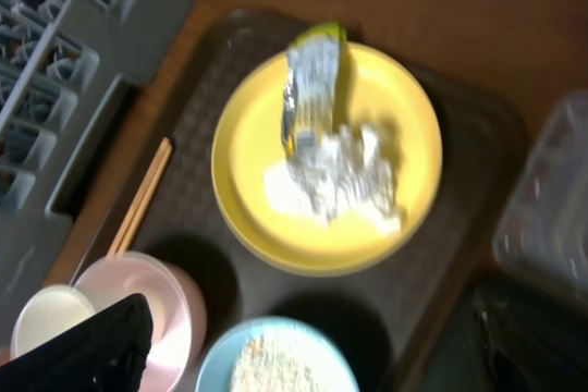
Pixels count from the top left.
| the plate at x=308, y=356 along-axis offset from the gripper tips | 0.126 m. |
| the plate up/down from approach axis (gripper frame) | Down 0.158 m. |
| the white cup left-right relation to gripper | Left. |
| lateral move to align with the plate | Right 0.004 m. |
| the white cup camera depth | 0.254 m. |
